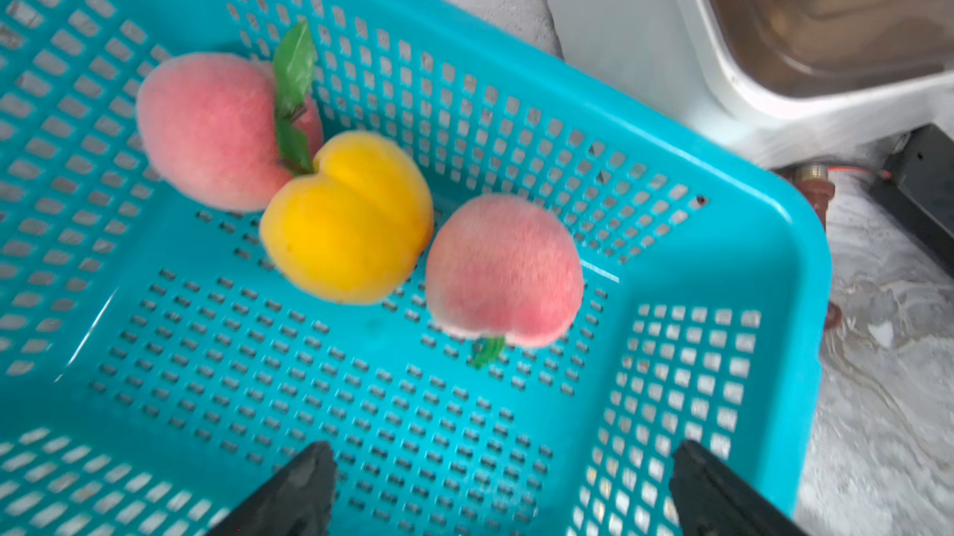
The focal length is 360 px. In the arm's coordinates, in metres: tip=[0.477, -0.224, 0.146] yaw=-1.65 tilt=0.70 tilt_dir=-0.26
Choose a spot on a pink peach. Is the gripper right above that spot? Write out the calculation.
Pink peach: at (501, 266)
Going straight down, the gripper lands at: (475, 397)
Gap right in the picture ≈ 0.005 m
Gap up in the picture ≈ 0.060 m
Picture right, in the arm's axes = (cos(yaw), sin(yaw)) = (cos(-1.65), sin(-1.65)) = (-0.079, -0.997)
Picture up, in the arm's axes = (-sin(yaw), cos(yaw)) = (0.997, -0.079)
Move = gap right * picture right + gap up * picture up = 0.005 * (-0.079, -0.997) + 0.060 * (0.997, -0.079) = (0.059, -0.010) m
New position = tip + move = (0.477, -0.224) + (0.059, -0.010) = (0.536, -0.234) m
Length of the move = sqrt(0.059^2 + (-0.010)^2) = 0.060 m
Lined up (within 0.02 m)? 0.060 >= 0.02, so no
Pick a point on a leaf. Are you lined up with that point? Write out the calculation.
Leaf: at (295, 54)
Going straight down, the gripper lands at: (475, 397)
Gap right in the picture ≈ -0.094 m
Gap up in the picture ≈ 0.157 m
Picture right, in the arm's axes = (cos(yaw), sin(yaw)) = (cos(-1.65), sin(-1.65)) = (-0.079, -0.997)
Picture up, in the arm's axes = (-sin(yaw), cos(yaw)) = (0.997, -0.079)
Move = gap right * picture right + gap up * picture up = -0.094 * (-0.079, -0.997) + 0.157 * (0.997, -0.079) = (0.164, 0.081) m
New position = tip + move = (0.477, -0.224) + (0.164, 0.081) = (0.641, -0.143) m
Length of the move = sqrt(0.164^2 + 0.081^2) = 0.183 m
Lined up (within 0.02 m)? 0.183 >= 0.02, so no
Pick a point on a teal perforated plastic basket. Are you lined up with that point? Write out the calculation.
Teal perforated plastic basket: at (177, 369)
Going straight down, the gripper lands at: (475, 397)
Gap right in the picture ≈ -0.165 m
Gap up in the picture ≈ 0.017 m
Picture right, in the arm's axes = (cos(yaw), sin(yaw)) = (cos(-1.65), sin(-1.65)) = (-0.079, -0.997)
Picture up, in the arm's axes = (-sin(yaw), cos(yaw)) = (0.997, -0.079)
Move = gap right * picture right + gap up * picture up = -0.165 * (-0.079, -0.997) + 0.017 * (0.997, -0.079) = (0.030, 0.163) m
New position = tip + move = (0.477, -0.224) + (0.030, 0.163) = (0.507, -0.061) m
Length of the move = sqrt(0.030^2 + 0.163^2) = 0.166 m
Lined up (within 0.02 m)? 0.166 >= 0.02, so no
